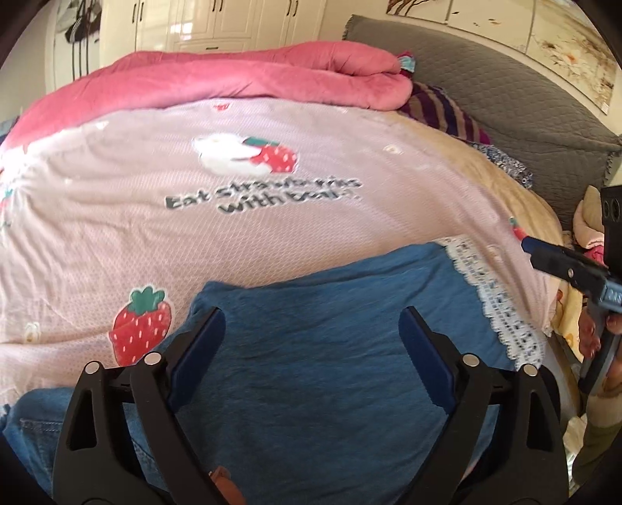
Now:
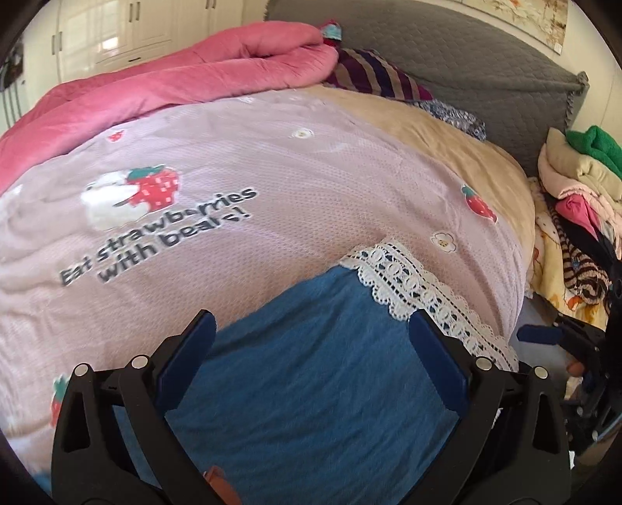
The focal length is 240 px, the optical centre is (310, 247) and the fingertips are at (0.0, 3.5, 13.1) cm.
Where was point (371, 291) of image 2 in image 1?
[453, 263]
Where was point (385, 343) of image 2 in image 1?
[464, 298]
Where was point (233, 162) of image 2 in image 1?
[340, 156]
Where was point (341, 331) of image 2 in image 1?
[438, 282]
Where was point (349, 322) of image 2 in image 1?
[442, 277]
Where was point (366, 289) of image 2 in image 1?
[451, 260]
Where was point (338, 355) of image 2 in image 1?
[436, 297]
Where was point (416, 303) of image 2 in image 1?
[482, 278]
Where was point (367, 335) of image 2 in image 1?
[453, 288]
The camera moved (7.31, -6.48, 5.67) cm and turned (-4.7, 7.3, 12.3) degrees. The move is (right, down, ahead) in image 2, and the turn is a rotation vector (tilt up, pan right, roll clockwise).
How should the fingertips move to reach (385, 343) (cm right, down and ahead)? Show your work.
In image 1: (464, 298)
Lens distortion: significant, but it mostly cancels in the depth
Without the rotation = (464, 298) rotated by (4.7, -7.3, -12.3) degrees = (428, 247)
Shift in y = 247 - 343 = -96 px
Pixels from centre = 247 - 247 = 0 px
Depth = (focal length * move down - pixels from centre * move ahead) / shift = (240 * (-6.48) - 0 * 5.67) / (-96) = (-1555.2 - 0) / (-96) = -1555.2 / (-96) = 16.2 cm
Right of the camera ~ 5.6 cm
Down from the camera ~ 7.1 cm
From the fingertips = (right, down, depth) - fingertips = (5.6, 7.1, 16.2) - (0.0, 3.5, 13.1) = (5.6, 3.6, 3.1) cm
Between the fingers? no
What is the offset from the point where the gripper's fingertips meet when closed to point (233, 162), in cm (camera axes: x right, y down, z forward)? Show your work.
In image 1: (340, 156)
Lens distortion: too large to triangulate
Depth by eye ~ 29.5 cm
Right of the camera ~ -10.4 cm
Down from the camera ~ -11.5 cm
From the fingertips = (right, down, depth) - fingertips = (-10.4, -11.5, 29.5) - (0.0, 3.5, 13.1) = (-10.4, -15.0, 16.4) cm
Between the fingers? no
